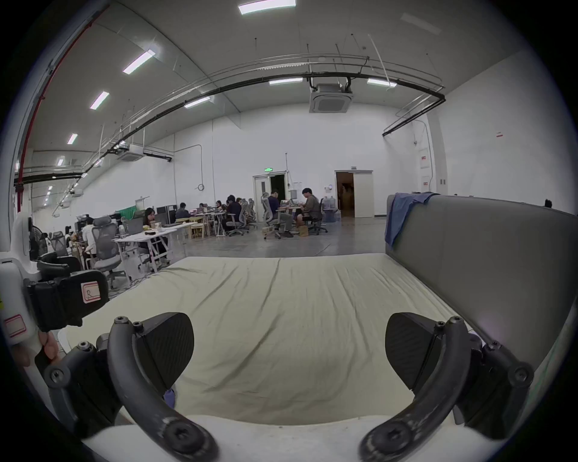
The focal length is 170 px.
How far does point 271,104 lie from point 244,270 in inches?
311.02

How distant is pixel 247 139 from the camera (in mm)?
6914

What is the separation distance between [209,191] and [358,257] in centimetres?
784.7

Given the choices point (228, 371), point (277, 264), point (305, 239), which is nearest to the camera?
point (228, 371)

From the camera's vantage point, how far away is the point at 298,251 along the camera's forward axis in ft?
10.88

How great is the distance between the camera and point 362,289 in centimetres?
86.3

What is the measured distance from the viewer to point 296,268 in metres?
1.24

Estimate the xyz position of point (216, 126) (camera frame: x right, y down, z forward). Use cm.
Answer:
(-352.6, -511.7, 686.3)

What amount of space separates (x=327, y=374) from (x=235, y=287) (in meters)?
0.75

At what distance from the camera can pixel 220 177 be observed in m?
7.35

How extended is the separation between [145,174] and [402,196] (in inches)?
473.98

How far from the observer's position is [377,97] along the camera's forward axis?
5233 millimetres

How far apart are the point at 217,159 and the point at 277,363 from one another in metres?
8.45

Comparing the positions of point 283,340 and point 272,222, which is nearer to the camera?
point 283,340

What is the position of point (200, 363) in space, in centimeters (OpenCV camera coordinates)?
(-30.7, 46.2, 42.8)

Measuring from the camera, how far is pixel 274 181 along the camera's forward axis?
7.21 metres

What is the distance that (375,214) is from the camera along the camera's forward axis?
23.131 ft

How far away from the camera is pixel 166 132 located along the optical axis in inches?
261.32

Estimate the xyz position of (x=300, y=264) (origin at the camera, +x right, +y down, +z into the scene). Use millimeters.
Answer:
(92, 264, 1322)

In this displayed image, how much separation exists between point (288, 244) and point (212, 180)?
5808mm

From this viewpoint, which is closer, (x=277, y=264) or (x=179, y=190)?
(x=277, y=264)

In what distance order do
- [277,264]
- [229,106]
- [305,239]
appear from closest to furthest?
[277,264], [305,239], [229,106]

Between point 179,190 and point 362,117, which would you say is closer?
point 362,117
